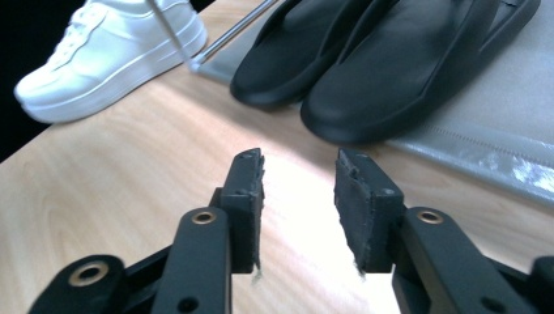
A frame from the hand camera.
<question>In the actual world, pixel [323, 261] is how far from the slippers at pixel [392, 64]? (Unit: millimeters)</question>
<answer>158 millimeters</answer>
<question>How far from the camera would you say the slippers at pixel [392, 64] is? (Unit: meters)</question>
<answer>0.224 meters</answer>
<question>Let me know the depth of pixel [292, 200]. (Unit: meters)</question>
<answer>0.220 meters</answer>
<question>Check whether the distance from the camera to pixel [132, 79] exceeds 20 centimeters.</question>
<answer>yes</answer>
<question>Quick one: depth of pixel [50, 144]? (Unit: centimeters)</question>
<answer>38.2 centimeters</answer>
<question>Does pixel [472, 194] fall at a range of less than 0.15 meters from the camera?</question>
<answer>no</answer>
